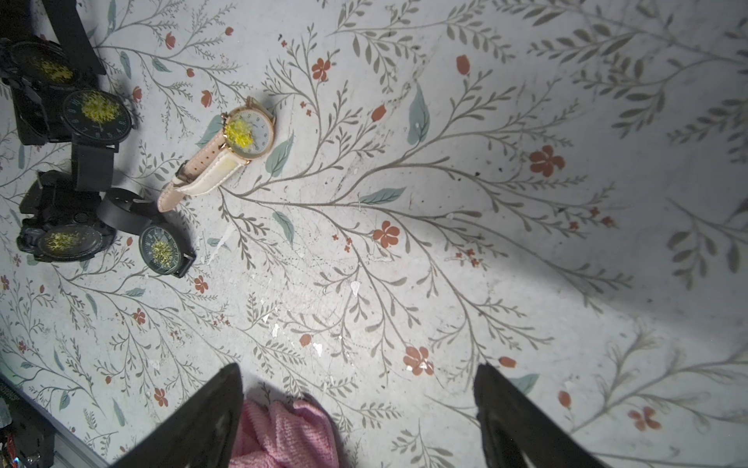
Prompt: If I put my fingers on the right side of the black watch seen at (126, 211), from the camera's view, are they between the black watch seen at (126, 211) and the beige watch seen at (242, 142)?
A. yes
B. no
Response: A. yes

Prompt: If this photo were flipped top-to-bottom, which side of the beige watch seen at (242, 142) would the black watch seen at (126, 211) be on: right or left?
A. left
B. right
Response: A. left

